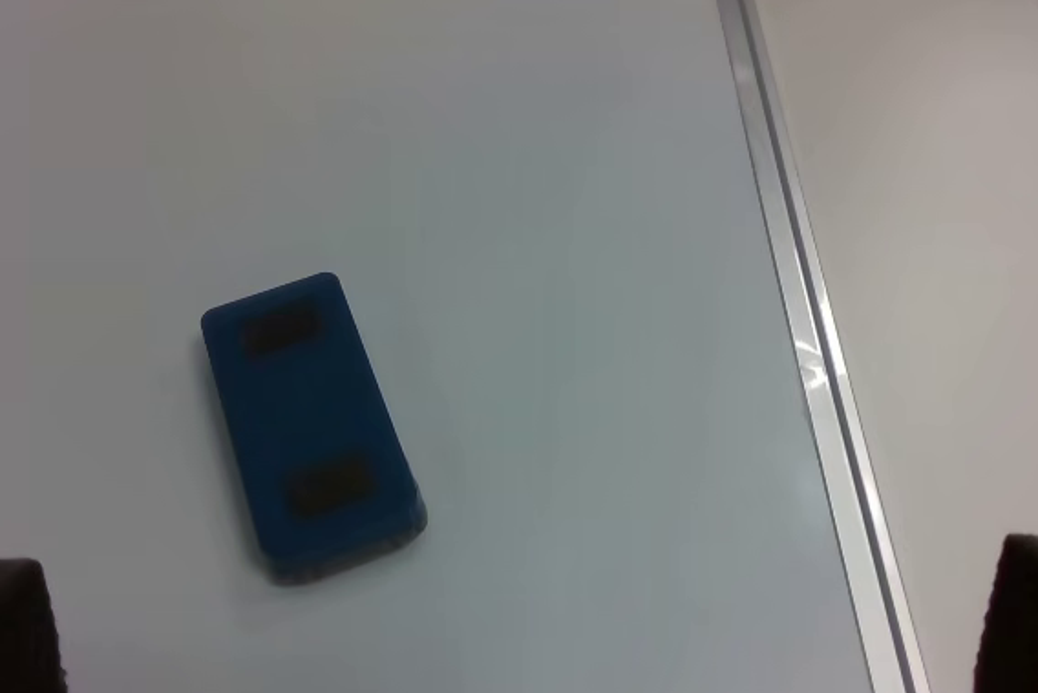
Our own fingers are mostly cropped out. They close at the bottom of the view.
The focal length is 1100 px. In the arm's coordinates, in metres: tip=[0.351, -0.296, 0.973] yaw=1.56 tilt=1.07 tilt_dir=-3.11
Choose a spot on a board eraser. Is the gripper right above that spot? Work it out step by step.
Board eraser: at (309, 425)
Going straight down, the gripper lands: below the image
Offset right in the image ≈ -0.086 m
Offset up in the image ≈ 0.181 m
Image right, in the arm's axes = (cos(yaw), sin(yaw)) = (cos(1.56), sin(1.56)) = (0.011, 1.000)
Image up, in the arm's axes = (-sin(yaw), cos(yaw)) = (-1.000, 0.011)
Move = offset right · image right + offset up · image up = -0.086 · (0.011, 1.000) + 0.181 · (-1.000, 0.011) = (-0.182, -0.084) m
Goal = tip + move = (0.351, -0.296) + (-0.182, -0.084) = (0.169, -0.380) m
Distance to move = √((-0.182)² + (-0.084)²) = 0.200 m
Lined up (within 0.02 m)? 0.200 ≥ 0.02, so no
